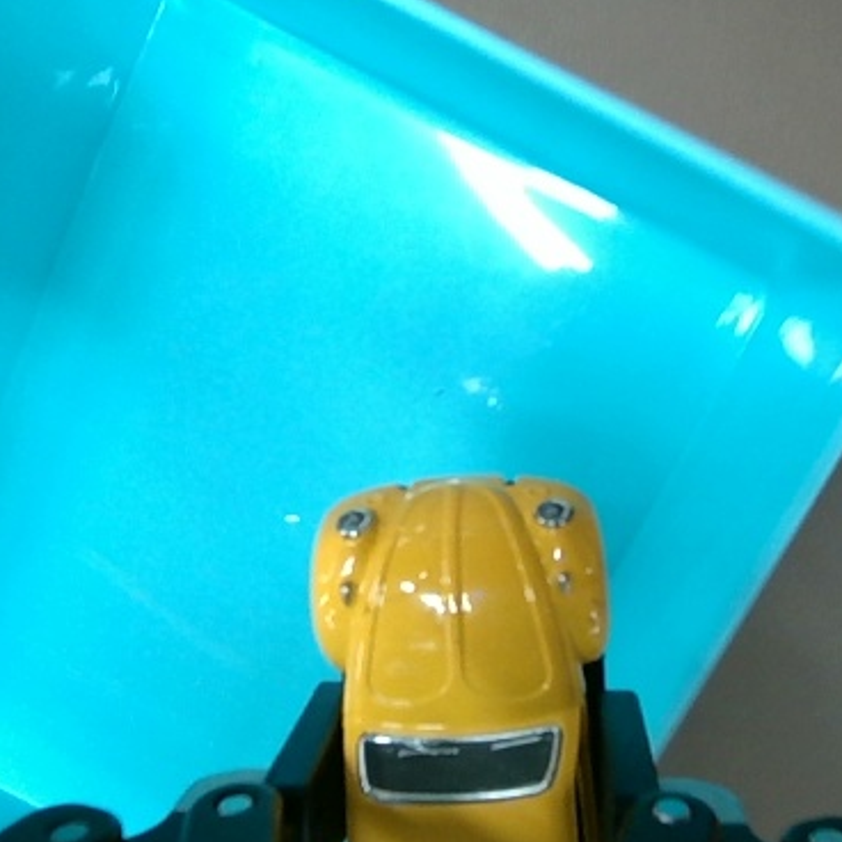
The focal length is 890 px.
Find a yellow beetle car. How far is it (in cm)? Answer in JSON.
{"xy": [461, 616], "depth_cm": 13.0}
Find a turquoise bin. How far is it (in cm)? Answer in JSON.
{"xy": [195, 239], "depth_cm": 29.0}
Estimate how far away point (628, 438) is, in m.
0.300
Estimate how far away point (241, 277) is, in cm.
29.3
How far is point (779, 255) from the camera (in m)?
0.227
